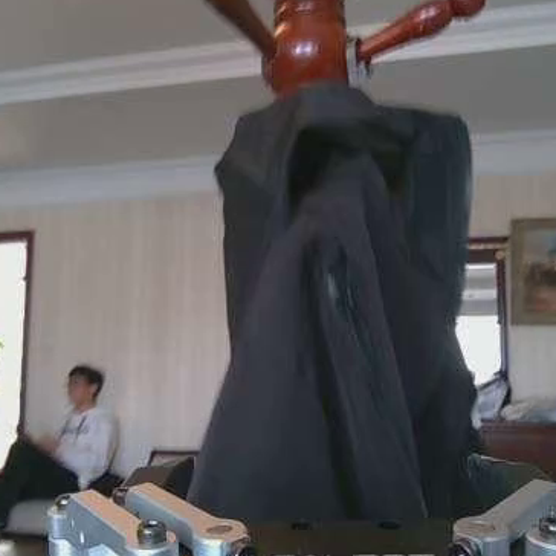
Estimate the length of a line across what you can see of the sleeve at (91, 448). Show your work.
Real size ≈ 34.3 cm
Opposite edges: (70, 467), (114, 430)
Size in pixels = √((114 - 70)² + (467 - 430)²) = 57 px
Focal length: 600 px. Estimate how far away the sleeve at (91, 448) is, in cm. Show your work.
Depth = focal length · real size / size in pixels = 600 · 34.3 / 57 = 361.1 cm
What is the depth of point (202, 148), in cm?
373.9
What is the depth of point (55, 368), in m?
4.027
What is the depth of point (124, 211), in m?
4.030
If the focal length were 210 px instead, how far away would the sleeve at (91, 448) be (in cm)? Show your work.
Depth = focal length · real size / size in pixels = 210 · 34.3 / 57 = 126.4 cm
